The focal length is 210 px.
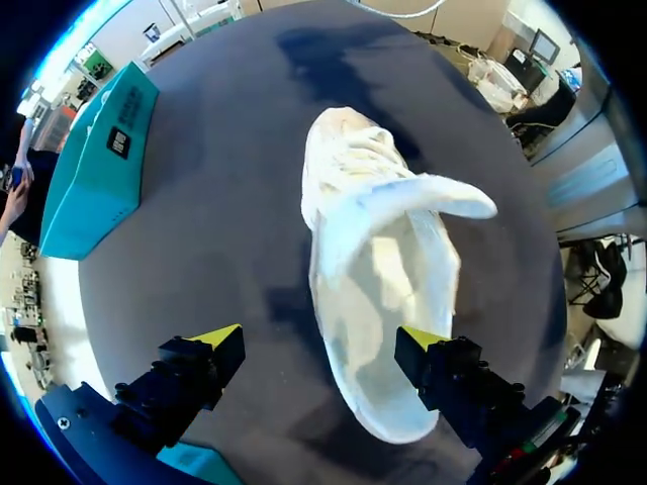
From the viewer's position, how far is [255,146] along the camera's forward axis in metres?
0.245

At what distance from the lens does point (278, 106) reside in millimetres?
253

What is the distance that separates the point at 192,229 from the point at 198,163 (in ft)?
0.324

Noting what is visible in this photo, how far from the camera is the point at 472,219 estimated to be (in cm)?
21.0

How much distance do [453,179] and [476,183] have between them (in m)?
0.039

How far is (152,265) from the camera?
233 millimetres

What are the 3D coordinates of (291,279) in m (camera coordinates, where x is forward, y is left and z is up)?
(0.217, 0.031, -0.033)

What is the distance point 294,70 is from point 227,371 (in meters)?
0.400

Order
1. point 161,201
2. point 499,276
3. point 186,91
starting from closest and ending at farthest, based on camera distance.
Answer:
point 499,276, point 161,201, point 186,91

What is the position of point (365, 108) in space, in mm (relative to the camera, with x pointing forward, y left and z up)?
(242, -59, 188)

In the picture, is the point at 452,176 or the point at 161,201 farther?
the point at 161,201

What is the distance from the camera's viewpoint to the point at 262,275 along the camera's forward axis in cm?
22.0

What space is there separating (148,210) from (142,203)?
0.089 ft

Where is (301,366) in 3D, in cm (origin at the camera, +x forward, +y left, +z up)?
(20.2, 2.1, -12.6)

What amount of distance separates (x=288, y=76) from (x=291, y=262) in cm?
29.9

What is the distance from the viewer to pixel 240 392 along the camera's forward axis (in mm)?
200

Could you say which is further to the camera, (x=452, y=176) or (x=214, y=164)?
(x=214, y=164)

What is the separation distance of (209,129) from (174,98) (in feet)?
0.652

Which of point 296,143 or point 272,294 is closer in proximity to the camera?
point 272,294

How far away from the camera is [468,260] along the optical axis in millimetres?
205

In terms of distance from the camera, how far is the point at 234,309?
8.51 inches

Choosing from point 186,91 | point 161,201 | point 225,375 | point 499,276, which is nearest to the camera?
point 225,375

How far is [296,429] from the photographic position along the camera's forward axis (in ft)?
0.618
